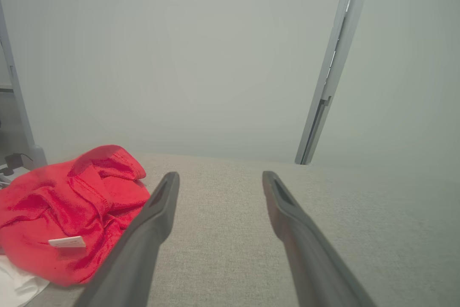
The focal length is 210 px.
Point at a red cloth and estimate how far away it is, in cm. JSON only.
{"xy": [79, 197], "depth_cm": 24.2}
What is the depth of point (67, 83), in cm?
62.9
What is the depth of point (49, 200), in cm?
23.0
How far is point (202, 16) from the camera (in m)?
0.582
